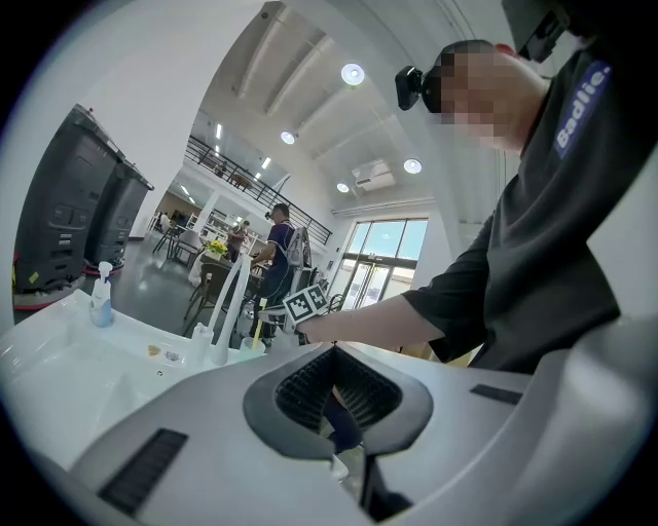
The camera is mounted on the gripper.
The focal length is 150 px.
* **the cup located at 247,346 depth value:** 41.8cm.
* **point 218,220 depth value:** 450.4cm.
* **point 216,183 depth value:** 416.3cm.
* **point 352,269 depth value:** 634.4cm.
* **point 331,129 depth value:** 417.0cm.
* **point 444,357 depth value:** 24.5cm.
